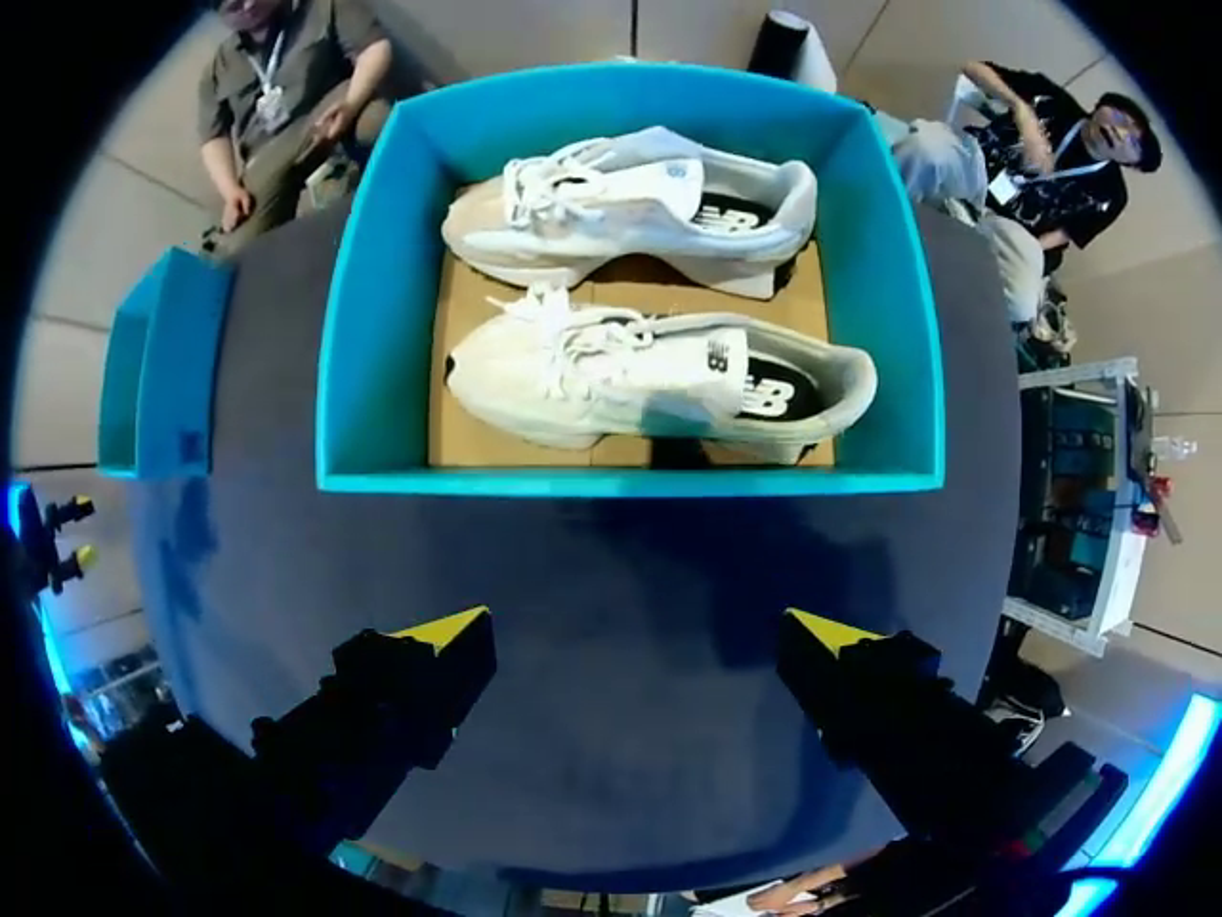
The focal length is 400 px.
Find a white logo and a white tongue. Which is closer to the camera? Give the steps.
White logo: at (766, 396), depth: about 27.8 cm
White tongue: at (697, 363), depth: about 21.7 cm
Compare the depths: 21.7 < 27.8
Closer: white tongue
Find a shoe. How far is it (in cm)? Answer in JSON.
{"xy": [722, 218], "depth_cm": 26.9}
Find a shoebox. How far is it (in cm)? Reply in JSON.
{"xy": [854, 249], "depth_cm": 25.7}
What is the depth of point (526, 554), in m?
0.327
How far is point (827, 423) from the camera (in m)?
0.219
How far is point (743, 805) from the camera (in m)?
0.345
